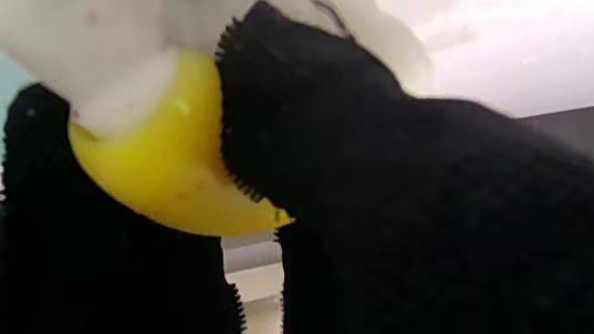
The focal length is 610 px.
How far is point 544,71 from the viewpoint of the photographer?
1.234 ft

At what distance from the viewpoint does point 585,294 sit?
5.3cm

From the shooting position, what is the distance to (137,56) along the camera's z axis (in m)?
0.082

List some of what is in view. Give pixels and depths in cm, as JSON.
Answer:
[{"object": "fried egg", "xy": [146, 92], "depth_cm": 8.2}]

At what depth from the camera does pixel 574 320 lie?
2.07 inches

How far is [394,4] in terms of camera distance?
0.215m

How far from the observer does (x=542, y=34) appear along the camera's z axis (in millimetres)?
297

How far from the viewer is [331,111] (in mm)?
73

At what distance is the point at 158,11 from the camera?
8.5cm
